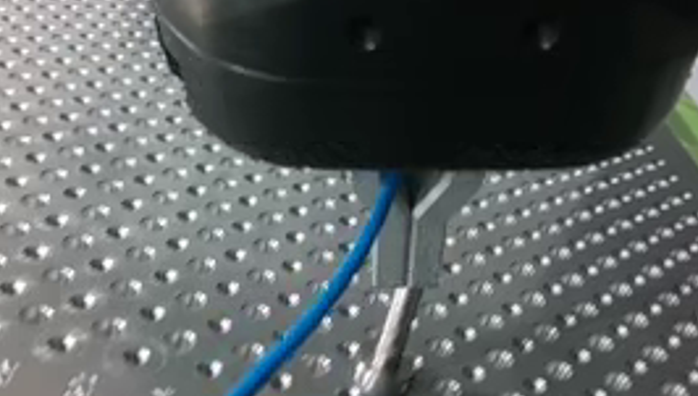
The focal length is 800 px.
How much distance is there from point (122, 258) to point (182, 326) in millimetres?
38

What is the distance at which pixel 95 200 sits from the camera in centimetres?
28.4

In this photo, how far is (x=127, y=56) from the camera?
1.345 feet

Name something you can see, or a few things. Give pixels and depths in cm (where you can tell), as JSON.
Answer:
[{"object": "blue cable", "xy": [268, 360]}, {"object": "thin metal post", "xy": [384, 344], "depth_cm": 22.4}]

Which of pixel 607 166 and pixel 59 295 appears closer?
pixel 59 295

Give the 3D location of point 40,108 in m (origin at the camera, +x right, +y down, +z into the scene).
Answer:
(-0.129, -0.037, 0.336)

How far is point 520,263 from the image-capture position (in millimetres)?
315

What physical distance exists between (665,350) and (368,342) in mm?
113

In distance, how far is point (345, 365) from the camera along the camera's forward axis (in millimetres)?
235

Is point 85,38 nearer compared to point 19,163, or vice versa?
point 19,163

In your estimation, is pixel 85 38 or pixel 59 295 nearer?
pixel 59 295

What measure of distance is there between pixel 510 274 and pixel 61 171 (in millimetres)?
173

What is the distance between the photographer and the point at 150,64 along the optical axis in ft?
1.348

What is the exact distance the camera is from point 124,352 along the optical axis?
0.218 meters

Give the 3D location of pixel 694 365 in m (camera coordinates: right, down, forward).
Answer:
(0.121, 0.059, 0.278)

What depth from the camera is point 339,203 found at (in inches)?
12.78

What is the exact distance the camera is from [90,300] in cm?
23.6

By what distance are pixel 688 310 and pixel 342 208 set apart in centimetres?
14.1
